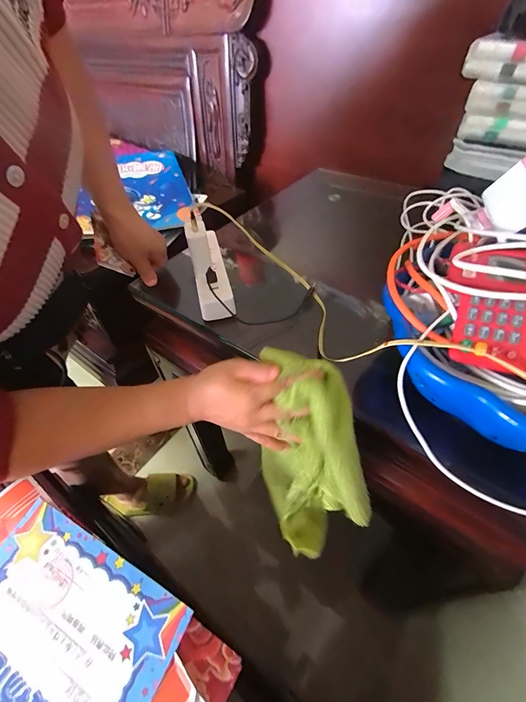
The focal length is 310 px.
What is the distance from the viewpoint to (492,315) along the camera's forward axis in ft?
0.76

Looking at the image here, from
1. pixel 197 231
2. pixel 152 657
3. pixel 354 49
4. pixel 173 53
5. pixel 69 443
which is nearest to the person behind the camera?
pixel 152 657

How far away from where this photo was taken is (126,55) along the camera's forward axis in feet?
2.99

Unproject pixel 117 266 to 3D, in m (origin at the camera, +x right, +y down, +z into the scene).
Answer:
(-0.203, -0.117, 0.435)

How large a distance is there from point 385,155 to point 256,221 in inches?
17.16

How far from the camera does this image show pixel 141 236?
42.9cm

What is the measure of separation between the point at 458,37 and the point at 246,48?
449 millimetres

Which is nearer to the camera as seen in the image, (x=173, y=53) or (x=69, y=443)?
(x=69, y=443)

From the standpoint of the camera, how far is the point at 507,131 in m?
0.35

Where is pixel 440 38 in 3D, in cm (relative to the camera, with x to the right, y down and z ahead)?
(33.2, -58.4, 58.3)

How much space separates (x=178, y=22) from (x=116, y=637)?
1.20 m

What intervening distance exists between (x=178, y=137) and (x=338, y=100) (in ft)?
1.63

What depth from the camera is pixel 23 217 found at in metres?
0.22

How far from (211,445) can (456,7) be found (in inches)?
41.54

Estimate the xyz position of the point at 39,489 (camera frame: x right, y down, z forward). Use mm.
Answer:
(-256, 158, 357)

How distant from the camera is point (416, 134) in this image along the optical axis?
2.192ft

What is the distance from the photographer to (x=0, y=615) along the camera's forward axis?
28.6 centimetres

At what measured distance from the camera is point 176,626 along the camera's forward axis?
267 millimetres

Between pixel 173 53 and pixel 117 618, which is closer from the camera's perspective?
pixel 117 618

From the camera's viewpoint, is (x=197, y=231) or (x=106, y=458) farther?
(x=106, y=458)

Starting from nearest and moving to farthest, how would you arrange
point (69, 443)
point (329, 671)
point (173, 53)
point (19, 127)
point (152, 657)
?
point (19, 127)
point (152, 657)
point (69, 443)
point (173, 53)
point (329, 671)

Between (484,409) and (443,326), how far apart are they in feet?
0.26

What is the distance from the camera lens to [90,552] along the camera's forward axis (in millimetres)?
307
